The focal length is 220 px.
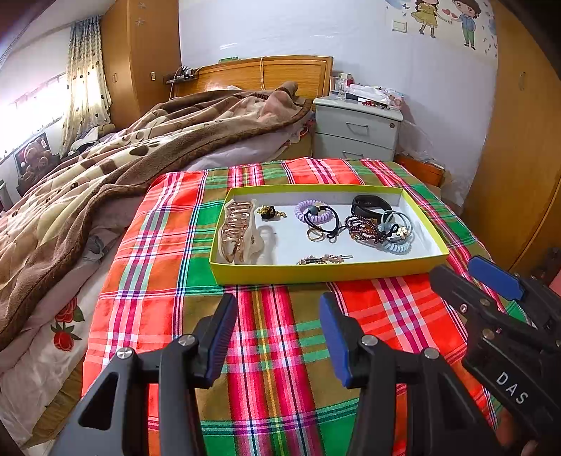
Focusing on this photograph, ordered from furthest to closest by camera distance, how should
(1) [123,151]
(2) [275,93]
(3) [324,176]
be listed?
(2) [275,93], (1) [123,151], (3) [324,176]

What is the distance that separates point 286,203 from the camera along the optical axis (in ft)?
1.077

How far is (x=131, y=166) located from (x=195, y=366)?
658mm

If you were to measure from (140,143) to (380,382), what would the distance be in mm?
1056

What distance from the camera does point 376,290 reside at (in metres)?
0.213

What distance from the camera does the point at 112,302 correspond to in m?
0.189

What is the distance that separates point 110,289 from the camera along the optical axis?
20.3 cm

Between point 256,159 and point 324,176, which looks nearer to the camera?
point 324,176

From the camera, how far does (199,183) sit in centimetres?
37.8

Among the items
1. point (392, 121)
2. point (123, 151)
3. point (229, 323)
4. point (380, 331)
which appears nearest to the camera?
point (229, 323)

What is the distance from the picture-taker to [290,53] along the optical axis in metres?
1.147

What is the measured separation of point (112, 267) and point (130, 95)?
196.7cm

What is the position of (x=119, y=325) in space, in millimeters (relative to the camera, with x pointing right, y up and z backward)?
(-172, -101, -169)

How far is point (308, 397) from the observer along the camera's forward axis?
13.4cm

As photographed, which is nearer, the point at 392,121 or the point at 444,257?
the point at 444,257

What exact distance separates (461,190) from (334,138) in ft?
3.212

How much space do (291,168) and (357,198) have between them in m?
0.160

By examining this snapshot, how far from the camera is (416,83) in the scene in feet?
2.955

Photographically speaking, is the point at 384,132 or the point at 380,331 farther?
the point at 384,132

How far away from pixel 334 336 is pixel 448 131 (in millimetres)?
1474

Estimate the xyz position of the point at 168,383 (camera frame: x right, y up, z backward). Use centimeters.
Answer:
(-3.4, -4.7, -4.7)

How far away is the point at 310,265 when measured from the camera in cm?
19.9

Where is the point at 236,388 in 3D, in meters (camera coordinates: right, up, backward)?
(-0.035, -0.129, -0.139)
